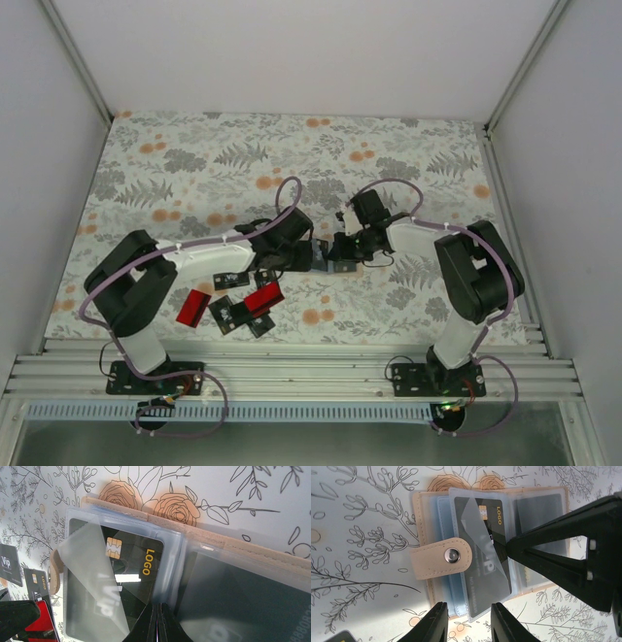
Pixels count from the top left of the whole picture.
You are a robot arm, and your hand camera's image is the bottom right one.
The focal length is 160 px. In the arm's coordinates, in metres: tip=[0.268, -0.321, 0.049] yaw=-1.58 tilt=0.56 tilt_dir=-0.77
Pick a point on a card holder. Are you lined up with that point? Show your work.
Card holder: at (439, 558)
Where the gripper would land: (453, 595)
Error right in the picture ≈ -0.014 m
Error up in the picture ≈ 0.032 m
Picture right, in the arm's axes = (cos(yaw), sin(yaw)) = (cos(-1.58), sin(-1.58)) = (-0.009, -1.000)
Picture up, in the arm's axes = (-sin(yaw), cos(yaw)) = (1.000, -0.009)
Move = error right × picture right + error up × picture up = -0.014 × (-0.009, -1.000) + 0.032 × (1.000, -0.009) = (0.032, 0.014) m
Goal = tip + move = (0.268, -0.321) + (0.032, 0.014) = (0.300, -0.307) m
Distance to move = √(0.032² + 0.014²) = 0.035 m
Lined up (within 0.02 m)? 0.035 ≥ 0.02, so no
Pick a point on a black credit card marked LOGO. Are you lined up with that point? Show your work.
Black credit card marked LOGO: at (494, 525)
Where the gripper would land: (453, 595)
Error right in the picture ≈ 0.035 m
Error up in the picture ≈ 0.056 m
Picture right, in the arm's axes = (cos(yaw), sin(yaw)) = (cos(-1.58), sin(-1.58)) = (-0.009, -1.000)
Picture up, in the arm's axes = (-sin(yaw), cos(yaw)) = (1.000, -0.009)
Move = error right × picture right + error up × picture up = 0.035 × (-0.009, -1.000) + 0.056 × (1.000, -0.009) = (0.056, -0.036) m
Goal = tip + move = (0.268, -0.321) + (0.056, -0.036) = (0.324, -0.357) m
Distance to move = √(0.056² + (-0.036)²) = 0.067 m
Lined up (within 0.02 m)? 0.067 ≥ 0.02, so no
